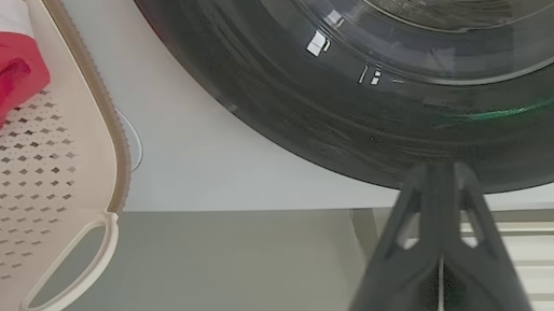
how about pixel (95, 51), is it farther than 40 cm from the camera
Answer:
yep
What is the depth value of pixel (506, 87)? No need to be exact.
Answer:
40 cm
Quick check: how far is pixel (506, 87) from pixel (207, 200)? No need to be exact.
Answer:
34 cm
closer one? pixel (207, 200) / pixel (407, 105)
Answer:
pixel (407, 105)
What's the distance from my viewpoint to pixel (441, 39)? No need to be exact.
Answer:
42 cm
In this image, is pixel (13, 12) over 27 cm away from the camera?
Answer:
yep
